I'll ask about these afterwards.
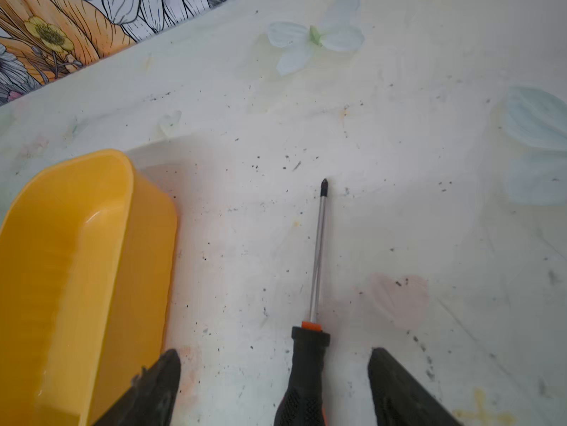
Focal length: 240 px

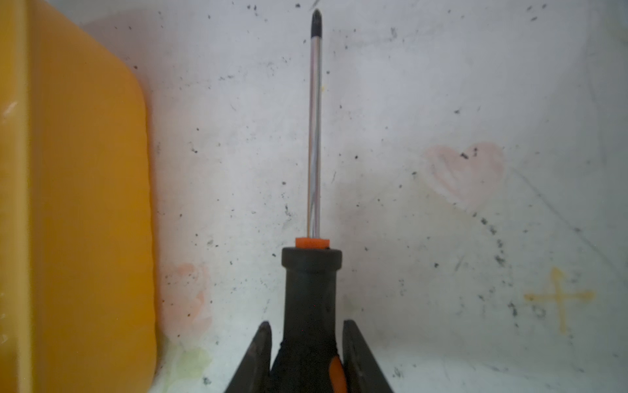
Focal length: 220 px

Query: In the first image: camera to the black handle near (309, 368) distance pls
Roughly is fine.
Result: 15 cm.
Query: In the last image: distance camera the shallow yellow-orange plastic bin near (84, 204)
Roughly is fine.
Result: 10 cm.
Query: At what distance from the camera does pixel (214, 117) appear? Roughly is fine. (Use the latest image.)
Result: 14 cm.
